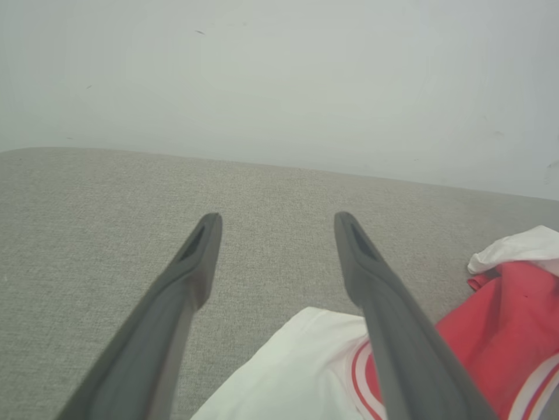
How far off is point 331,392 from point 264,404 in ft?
0.14

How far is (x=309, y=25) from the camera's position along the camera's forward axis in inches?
19.17

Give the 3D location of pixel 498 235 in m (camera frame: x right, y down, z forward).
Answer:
(0.293, 0.034, 0.367)

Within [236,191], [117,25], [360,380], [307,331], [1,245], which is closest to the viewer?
[360,380]

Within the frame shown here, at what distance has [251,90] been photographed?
54.7cm

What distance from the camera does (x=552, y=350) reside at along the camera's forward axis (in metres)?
0.19

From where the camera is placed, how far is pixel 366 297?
3.05 inches

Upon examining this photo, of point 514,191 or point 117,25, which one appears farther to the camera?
point 514,191

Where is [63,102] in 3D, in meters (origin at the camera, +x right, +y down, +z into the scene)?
(-0.427, -0.211, 0.552)

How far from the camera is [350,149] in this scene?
621mm

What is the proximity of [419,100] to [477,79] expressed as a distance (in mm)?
122

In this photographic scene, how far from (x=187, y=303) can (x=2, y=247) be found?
0.949 feet

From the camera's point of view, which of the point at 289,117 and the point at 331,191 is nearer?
the point at 331,191

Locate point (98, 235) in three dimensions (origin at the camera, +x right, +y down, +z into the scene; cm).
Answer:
(-17.5, 2.5, 27.7)

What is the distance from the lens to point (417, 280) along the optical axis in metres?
0.28

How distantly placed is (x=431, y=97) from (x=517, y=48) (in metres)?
0.18

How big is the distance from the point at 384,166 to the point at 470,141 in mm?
198

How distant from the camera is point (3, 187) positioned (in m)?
0.33

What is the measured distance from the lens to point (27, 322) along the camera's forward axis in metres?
0.20

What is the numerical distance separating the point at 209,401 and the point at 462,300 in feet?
0.78

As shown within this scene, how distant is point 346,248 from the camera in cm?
9.1

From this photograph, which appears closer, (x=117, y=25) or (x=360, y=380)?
(x=360, y=380)

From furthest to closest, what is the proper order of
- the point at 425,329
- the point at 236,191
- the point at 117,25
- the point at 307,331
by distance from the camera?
the point at 117,25 > the point at 236,191 > the point at 307,331 > the point at 425,329
